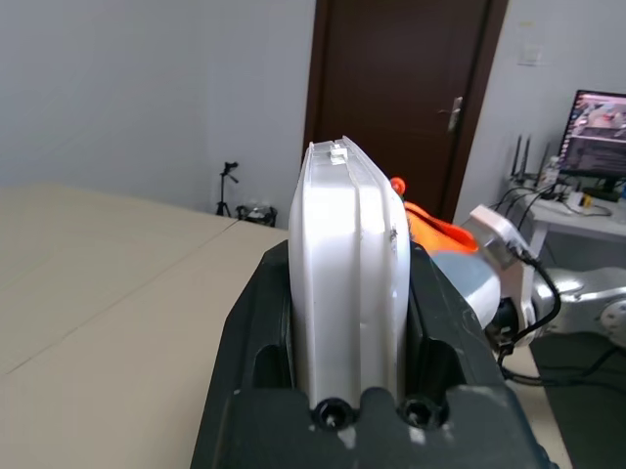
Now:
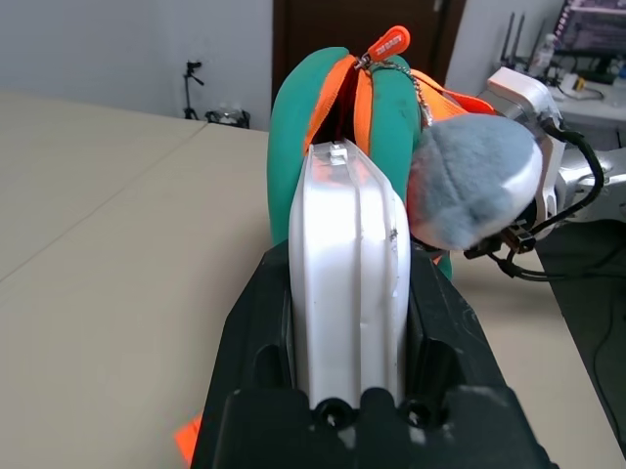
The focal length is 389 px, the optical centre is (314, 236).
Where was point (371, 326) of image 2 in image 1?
moved
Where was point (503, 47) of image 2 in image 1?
[513, 164]
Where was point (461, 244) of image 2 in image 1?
hidden
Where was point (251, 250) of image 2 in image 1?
hidden
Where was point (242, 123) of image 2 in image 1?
[269, 218]
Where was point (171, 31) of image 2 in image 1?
[215, 137]
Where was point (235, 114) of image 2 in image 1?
[263, 209]
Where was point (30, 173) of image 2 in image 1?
[84, 254]
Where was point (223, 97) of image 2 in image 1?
[254, 193]
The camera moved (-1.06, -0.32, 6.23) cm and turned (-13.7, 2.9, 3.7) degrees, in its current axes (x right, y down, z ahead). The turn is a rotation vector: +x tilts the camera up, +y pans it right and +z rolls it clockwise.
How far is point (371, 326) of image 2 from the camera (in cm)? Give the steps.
Match in image 1: it moved, so can't triangulate
Estimated depth: about 8.6 cm
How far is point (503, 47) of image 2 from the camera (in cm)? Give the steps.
Match in image 1: (513, 164)
Lens distortion: small
With the camera's turn undone = (513, 164) rotated by (13.7, -2.9, -3.7) degrees = (495, 51)
Disparity in x = 495 - 503 = -8 px, too small to triangulate
Estimated depth: about 182.7 cm
